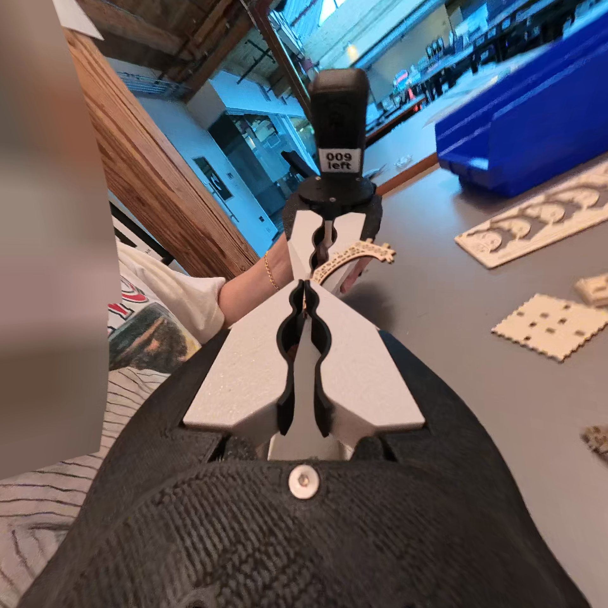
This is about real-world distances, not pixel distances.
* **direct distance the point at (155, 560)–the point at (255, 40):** 664.2 centimetres
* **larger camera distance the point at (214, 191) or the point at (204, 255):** the point at (214, 191)
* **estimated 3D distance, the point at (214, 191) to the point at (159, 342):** 486.6 centimetres
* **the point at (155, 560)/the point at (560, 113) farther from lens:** the point at (560, 113)
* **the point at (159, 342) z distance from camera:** 29.1 centimetres
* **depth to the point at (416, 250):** 36.1 centimetres
